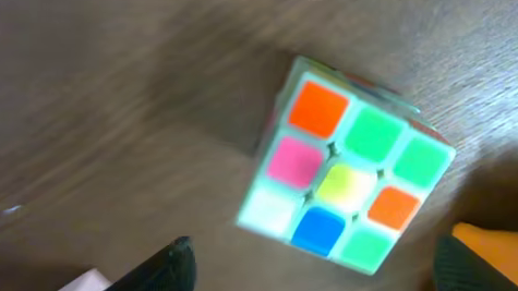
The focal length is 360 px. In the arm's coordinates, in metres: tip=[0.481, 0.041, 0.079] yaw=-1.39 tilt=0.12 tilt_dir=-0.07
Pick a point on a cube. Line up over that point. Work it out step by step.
Cube: pixel (356, 158)
Where the gripper would land: (303, 204)
Offset right in the picture ≈ 0.017 m
Offset up in the picture ≈ 0.017 m
Picture right, in the arm's axes = (cos(yaw), sin(yaw)) = (cos(-1.39), sin(-1.39)) = (0.180, -0.984)
Picture up, in the arm's axes = (-sin(yaw), cos(yaw)) = (0.984, 0.180)
Move = offset right × picture right + offset up × picture up = 0.017 × (0.180, -0.984) + 0.017 × (0.984, 0.180) = (0.020, -0.014) m
New position = tip + move = (0.481, 0.041) + (0.020, -0.014) = (0.501, 0.027) m
Length of the move = √(0.020² + (-0.014)²) = 0.024 m
Already lined up (within 0.02 m)? 0.024 ≥ 0.02, so no
